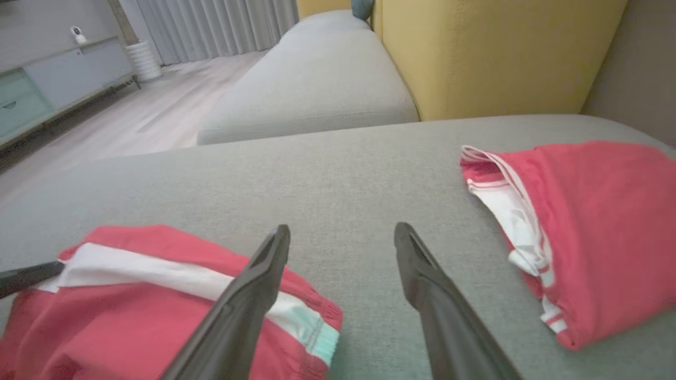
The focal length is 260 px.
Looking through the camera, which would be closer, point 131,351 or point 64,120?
point 131,351

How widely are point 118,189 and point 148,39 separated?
13.420ft

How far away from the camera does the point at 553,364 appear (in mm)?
155

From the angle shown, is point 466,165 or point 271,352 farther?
point 466,165

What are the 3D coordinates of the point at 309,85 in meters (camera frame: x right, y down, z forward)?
(-0.074, -0.325, 0.667)

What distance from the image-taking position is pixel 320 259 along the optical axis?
0.227 meters

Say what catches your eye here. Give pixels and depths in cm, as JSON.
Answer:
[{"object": "folded red garment", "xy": [591, 221], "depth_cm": 18.6}, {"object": "yellow backrest", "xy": [496, 52], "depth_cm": 44.0}]

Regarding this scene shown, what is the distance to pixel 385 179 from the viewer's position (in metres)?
0.296

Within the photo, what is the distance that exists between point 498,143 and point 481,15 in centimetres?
24.5

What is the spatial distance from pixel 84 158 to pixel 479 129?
200.6 centimetres

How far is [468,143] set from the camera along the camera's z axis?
0.340 m

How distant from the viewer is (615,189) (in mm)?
206

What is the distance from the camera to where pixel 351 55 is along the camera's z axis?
2.911ft

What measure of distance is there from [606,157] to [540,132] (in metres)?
0.137

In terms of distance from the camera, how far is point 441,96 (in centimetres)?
52.7

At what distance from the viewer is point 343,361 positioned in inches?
6.76

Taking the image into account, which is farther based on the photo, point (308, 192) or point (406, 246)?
point (308, 192)

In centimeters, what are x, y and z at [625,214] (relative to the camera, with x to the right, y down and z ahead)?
(22.0, 0.3, 18.9)
